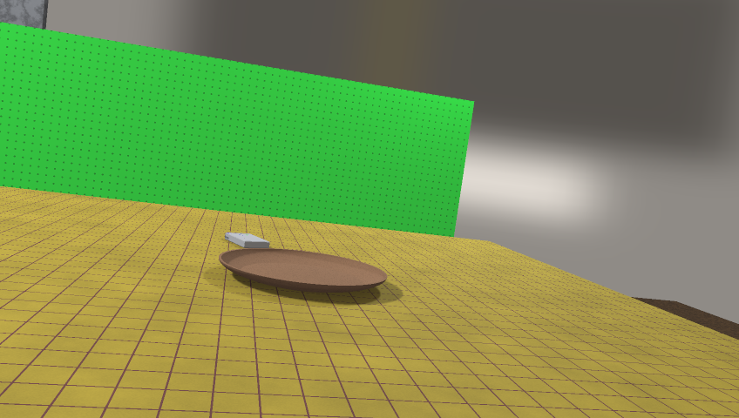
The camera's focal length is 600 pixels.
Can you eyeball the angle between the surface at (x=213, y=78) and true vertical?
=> Roughly 0 deg
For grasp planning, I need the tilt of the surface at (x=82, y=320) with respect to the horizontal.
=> Roughly 0 deg
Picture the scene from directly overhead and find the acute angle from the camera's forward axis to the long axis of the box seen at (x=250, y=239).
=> Roughly 38 deg
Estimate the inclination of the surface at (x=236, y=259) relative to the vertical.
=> Roughly 65 deg
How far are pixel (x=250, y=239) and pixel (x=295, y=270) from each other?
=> Roughly 13 cm
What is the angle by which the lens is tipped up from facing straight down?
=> Roughly 85 deg
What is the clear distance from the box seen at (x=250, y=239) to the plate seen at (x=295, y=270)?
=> Roughly 7 cm
